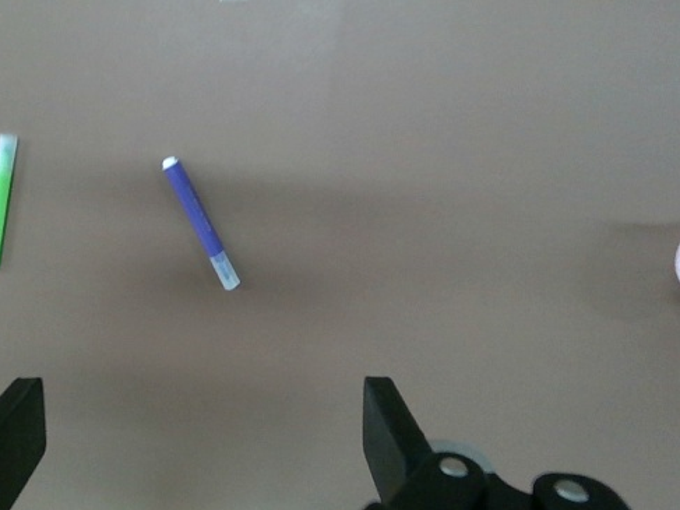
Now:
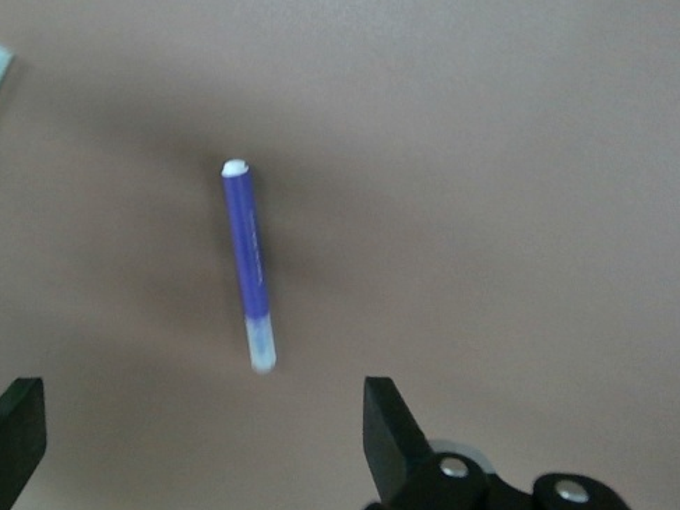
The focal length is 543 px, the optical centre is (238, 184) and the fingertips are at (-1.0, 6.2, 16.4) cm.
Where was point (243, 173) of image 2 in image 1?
[175, 163]
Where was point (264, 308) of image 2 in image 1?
[218, 247]
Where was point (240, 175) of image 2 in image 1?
[173, 165]
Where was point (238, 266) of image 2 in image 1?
[192, 224]
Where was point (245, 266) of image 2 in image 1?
[195, 222]
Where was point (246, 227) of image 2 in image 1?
[187, 196]
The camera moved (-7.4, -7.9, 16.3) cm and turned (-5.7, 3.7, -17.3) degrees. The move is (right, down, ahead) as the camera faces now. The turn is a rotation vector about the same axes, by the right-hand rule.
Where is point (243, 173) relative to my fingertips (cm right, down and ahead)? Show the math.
Match in image 1: (175, 163)
Lens distortion: small
Corrected for the turn = (175, 163) rotated by (5.7, -3.7, 17.3) degrees = (156, 85)
Disparity in y = 85 - 173 = -88 px
Pixels from centre = 85 - 184 = -99 px
Depth = (focal length * move down - pixels from centre * move ahead) / disparity = (543 * (-7.9) - (-99) * 16.3) / (-88) = (-4289.7 - (-1613.7)) / (-88) = -2676 / (-88) = 30.4 cm
Right of the camera = (x - centre x) * depth / focal length = (243 - 238) * 30.4 / 543 = 0.3 cm
Down from the camera = (y - centre y) * depth / focal length = (173 - 184) * 30.4 / 543 = -0.6 cm
From the fingertips = (right, down, depth) - fingertips = (0.3, -0.6, 30.4) - (-1.0, 6.2, 16.4) = (1.3, -6.8, 14.0) cm
Would the fingertips close on that exact spot? no
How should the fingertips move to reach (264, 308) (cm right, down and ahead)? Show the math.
Match in image 1: (218, 247)
Lens distortion: small
Corrected for the turn = (218, 247) rotated by (5.7, -3.7, 17.3) degrees = (174, 180)
Disparity in y = 180 - 308 = -128 px
Pixels from centre = 180 - 184 = -4 px
Depth = (focal length * move down - pixels from centre * move ahead) / disparity = (543 * (-7.9) - (-4) * 16.3) / (-128) = (-4289.7 - (-65.2)) / (-128) = -4224.5 / (-128) = 33.0 cm
Right of the camera = (x - centre x) * depth / focal length = (264 - 238) * 33.0 / 543 = 1.6 cm
Down from the camera = (y - centre y) * depth / focal length = (308 - 184) * 33.0 / 543 = 7.5 cm
From the fingertips = (right, down, depth) - fingertips = (1.6, 7.5, 33.0) - (-1.0, 6.2, 16.4) = (2.6, 1.3, 16.6) cm
Would the fingertips close on that exact spot? no
